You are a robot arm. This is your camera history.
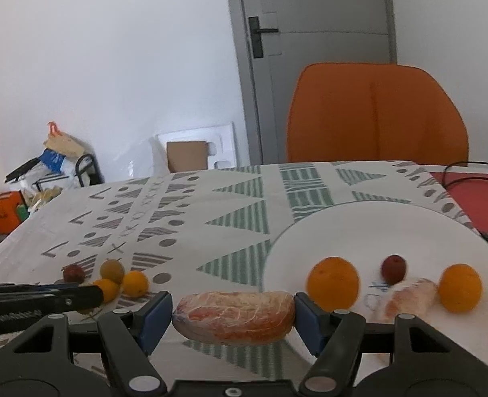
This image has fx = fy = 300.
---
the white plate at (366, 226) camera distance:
0.271 m
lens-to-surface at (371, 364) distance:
0.145 m
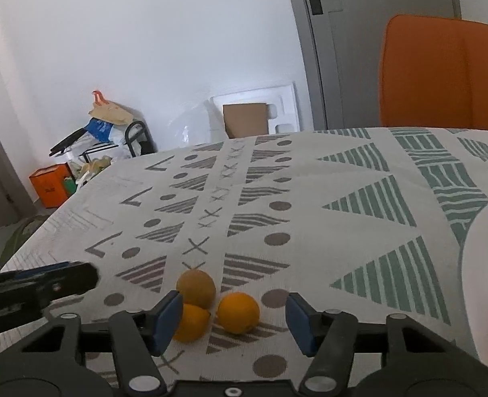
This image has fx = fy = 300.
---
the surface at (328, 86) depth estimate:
1.439 m
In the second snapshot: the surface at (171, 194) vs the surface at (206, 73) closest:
the surface at (171, 194)
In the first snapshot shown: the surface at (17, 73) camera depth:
1.529 m
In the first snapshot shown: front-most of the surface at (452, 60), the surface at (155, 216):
the surface at (155, 216)
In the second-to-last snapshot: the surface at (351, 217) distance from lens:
0.276 m
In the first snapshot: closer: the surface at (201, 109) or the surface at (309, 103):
the surface at (309, 103)
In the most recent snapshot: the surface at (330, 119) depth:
1.537 m
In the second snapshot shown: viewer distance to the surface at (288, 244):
0.214 m
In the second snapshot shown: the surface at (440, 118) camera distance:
0.497 m
